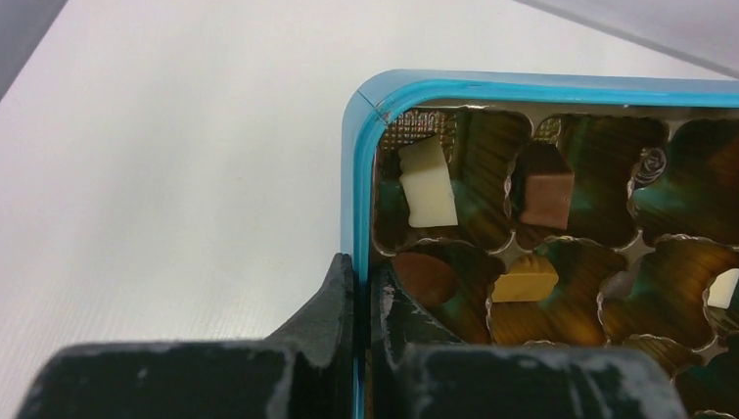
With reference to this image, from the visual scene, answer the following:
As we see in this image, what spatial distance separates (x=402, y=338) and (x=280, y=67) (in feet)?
1.148

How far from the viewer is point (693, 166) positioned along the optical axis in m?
0.168

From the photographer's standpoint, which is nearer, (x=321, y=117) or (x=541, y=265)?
(x=541, y=265)

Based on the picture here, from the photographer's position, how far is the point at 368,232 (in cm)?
11.4

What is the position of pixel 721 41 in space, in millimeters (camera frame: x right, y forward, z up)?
(401, 475, 191)

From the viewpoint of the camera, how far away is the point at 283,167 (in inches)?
13.79

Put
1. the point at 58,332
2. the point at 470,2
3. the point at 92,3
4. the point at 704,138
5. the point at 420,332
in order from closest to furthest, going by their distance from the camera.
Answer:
1. the point at 420,332
2. the point at 704,138
3. the point at 58,332
4. the point at 92,3
5. the point at 470,2

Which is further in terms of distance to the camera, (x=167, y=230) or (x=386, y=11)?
(x=386, y=11)

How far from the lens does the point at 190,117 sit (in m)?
0.350

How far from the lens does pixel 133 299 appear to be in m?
0.298

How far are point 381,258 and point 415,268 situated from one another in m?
0.020

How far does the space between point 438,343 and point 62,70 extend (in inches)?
15.76

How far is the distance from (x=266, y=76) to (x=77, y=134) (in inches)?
6.16

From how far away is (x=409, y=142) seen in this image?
0.148m

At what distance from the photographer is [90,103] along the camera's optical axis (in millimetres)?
339

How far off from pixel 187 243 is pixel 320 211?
10.3 centimetres

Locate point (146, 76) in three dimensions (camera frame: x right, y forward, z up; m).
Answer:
(-0.188, 0.355, 0.112)

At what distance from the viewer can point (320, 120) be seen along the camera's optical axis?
370 millimetres

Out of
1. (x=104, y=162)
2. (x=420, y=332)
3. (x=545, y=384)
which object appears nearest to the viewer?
(x=545, y=384)

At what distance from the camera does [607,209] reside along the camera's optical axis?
16.9cm

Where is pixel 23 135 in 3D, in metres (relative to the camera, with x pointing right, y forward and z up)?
(-0.265, 0.321, 0.057)

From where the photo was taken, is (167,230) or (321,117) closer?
(167,230)

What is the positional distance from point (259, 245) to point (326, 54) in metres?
0.190
